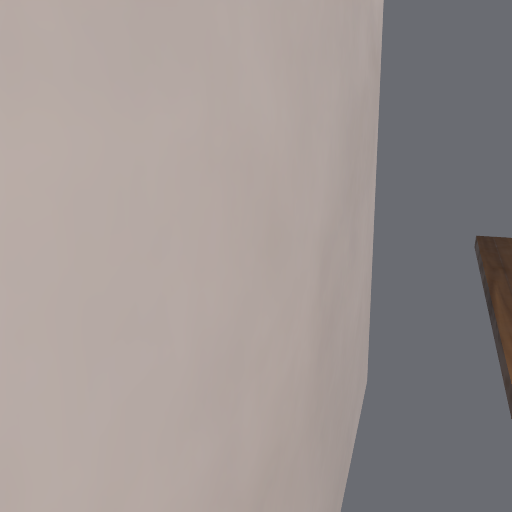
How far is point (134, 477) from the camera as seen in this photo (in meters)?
0.137

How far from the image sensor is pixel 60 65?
0.096 meters

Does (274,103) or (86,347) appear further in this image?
(274,103)

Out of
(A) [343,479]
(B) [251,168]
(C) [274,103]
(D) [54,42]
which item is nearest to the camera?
(D) [54,42]

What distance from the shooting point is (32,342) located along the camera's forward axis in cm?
9.5

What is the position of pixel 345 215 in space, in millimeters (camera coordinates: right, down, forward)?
(104, -47, 484)

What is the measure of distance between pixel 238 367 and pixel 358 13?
16.49 inches

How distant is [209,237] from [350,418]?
0.631 meters

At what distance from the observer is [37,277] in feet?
0.311

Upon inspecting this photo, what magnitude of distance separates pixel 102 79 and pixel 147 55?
2.3cm

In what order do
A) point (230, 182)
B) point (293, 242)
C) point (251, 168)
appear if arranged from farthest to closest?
point (293, 242) → point (251, 168) → point (230, 182)

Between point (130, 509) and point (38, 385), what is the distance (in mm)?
66

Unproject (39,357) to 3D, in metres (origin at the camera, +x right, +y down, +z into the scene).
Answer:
(-0.051, 0.024, 0.097)

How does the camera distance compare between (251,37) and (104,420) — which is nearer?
(104,420)

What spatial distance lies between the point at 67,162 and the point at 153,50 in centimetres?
5.1

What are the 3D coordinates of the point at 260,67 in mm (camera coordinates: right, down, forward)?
(2, -94, 208)

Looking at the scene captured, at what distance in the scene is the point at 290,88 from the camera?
10.03 inches

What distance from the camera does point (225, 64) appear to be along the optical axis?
17.2cm

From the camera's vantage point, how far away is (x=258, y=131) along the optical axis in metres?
0.212

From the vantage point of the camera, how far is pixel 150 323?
0.138m

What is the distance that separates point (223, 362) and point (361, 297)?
54.9 centimetres

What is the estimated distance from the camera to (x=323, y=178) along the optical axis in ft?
1.183

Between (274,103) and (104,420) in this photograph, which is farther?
(274,103)
